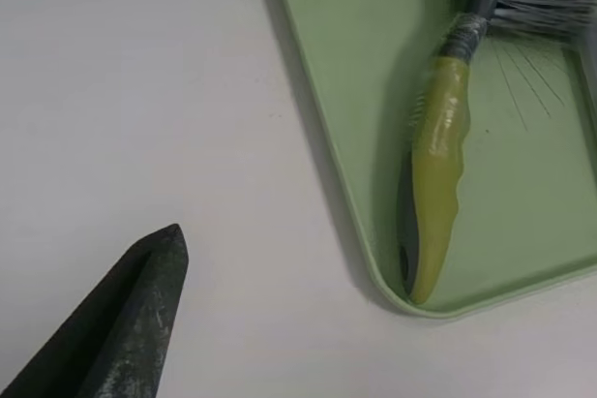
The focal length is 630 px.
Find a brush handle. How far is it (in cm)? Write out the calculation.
Pixel: (443, 115)
Edges: (418, 303), (451, 57)
Size in the image = √((451 − 418)² + (303 − 57)²) = 248 px
Actual size ≈ 11.7 cm
Distance from the camera = focal length × actual size ÷ size in the image = 630 × 11.7 ÷ 248 = 29.7 cm
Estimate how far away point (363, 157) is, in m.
0.310
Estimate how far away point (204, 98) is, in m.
0.299
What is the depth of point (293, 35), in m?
0.315
